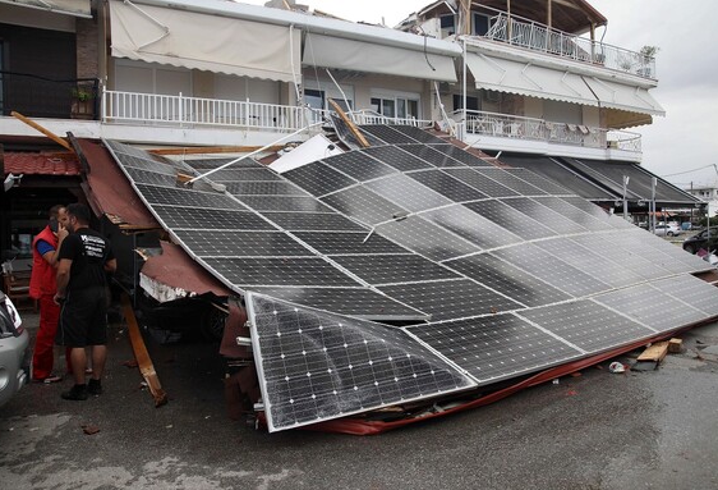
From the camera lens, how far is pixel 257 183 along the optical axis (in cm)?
804

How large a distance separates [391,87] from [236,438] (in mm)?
15692

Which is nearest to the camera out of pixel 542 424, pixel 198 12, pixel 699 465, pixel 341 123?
pixel 699 465

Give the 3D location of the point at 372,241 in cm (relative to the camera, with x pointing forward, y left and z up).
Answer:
(674, -17, 5)

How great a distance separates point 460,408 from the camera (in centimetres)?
455

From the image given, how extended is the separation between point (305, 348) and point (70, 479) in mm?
1799

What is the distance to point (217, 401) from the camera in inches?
206

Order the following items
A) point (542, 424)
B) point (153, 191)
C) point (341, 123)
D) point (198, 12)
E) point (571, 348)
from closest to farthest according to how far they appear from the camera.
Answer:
point (542, 424) → point (571, 348) → point (153, 191) → point (341, 123) → point (198, 12)

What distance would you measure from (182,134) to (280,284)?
822cm

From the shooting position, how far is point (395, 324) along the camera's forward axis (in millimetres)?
4853

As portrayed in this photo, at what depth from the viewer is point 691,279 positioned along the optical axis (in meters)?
8.18

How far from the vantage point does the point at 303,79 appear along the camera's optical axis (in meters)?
16.3

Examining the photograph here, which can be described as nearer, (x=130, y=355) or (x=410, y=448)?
(x=410, y=448)

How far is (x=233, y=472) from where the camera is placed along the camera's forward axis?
369cm

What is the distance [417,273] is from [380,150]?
393 cm

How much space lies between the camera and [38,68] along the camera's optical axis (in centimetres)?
1235

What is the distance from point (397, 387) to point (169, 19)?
1151 centimetres

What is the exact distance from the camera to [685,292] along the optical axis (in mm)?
7595

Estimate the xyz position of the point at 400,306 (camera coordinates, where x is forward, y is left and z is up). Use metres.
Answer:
(5.11, -0.40, -0.59)

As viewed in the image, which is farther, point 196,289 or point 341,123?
point 341,123

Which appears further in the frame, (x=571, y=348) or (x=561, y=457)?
(x=571, y=348)

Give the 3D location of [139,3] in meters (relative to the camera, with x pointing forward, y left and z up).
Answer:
(12.28, 5.06, 5.58)

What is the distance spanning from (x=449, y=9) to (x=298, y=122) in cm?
1034
